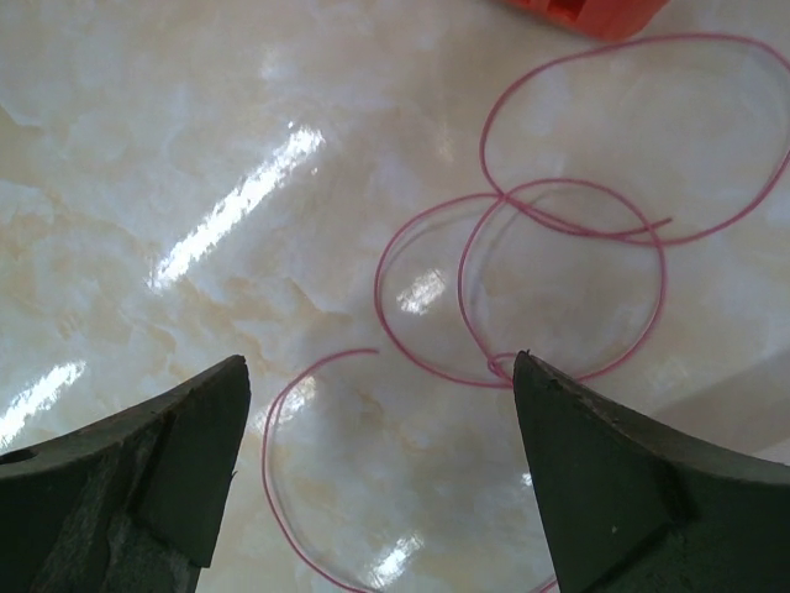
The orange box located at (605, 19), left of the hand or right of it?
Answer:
right
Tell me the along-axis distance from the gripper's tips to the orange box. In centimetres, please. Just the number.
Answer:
6.2
